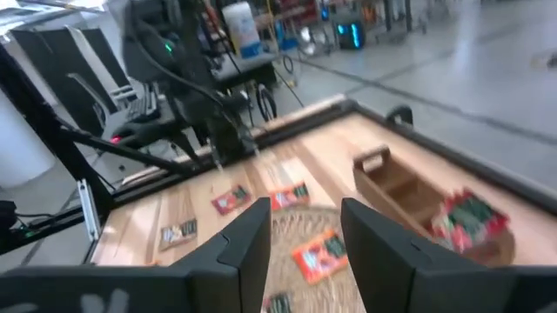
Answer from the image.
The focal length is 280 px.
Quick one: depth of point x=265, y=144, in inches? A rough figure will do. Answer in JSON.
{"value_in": 31}
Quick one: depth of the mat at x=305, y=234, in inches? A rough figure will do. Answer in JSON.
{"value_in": 18}
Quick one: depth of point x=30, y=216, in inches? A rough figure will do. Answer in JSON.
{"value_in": 29}
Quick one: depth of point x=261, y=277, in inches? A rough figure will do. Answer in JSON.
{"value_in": 3}
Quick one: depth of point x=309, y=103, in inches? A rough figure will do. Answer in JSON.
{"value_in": 127}
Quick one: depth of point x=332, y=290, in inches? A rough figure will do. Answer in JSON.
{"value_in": 14}
